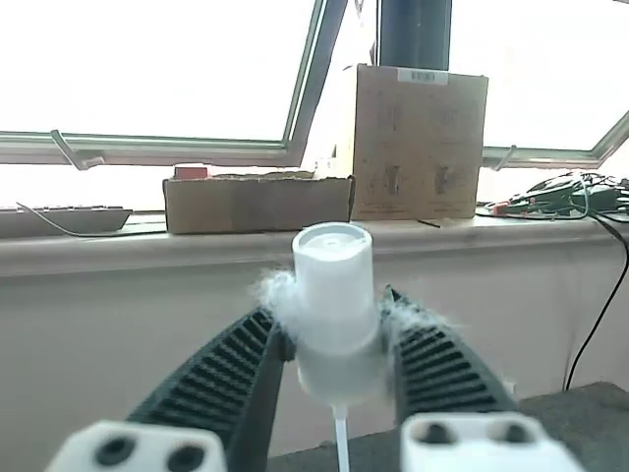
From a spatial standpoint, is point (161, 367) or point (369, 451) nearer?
point (161, 367)

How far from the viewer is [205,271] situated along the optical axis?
45.6 cm

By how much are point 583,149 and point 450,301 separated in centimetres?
58.7

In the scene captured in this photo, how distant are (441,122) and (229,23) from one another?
0.330 m

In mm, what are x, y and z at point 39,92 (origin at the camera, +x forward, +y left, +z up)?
(608, 374, 192)

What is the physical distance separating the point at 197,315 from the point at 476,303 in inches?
14.10

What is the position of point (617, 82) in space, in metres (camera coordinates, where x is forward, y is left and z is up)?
(0.896, -0.614, 0.306)

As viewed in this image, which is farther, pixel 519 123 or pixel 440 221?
pixel 519 123

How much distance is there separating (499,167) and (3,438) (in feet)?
2.841

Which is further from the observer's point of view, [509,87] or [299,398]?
[509,87]

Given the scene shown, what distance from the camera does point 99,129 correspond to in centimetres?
65.6

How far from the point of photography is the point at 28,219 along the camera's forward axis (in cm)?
39.4

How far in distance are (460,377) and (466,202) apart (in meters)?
0.518

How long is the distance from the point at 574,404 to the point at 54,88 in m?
0.873

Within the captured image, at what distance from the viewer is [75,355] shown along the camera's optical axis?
1.388ft

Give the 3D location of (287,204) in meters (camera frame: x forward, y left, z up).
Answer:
(0.446, 0.026, 0.030)

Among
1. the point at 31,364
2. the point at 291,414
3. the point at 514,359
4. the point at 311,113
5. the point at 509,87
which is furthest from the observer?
the point at 509,87

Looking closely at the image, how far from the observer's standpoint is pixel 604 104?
35.64 inches

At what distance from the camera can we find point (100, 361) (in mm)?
432

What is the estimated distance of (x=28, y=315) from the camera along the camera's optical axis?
0.406 meters

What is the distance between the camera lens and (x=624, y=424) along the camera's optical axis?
0.611 m

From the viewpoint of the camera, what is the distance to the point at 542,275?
0.623 meters

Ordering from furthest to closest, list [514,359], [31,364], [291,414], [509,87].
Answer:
1. [509,87]
2. [514,359]
3. [291,414]
4. [31,364]
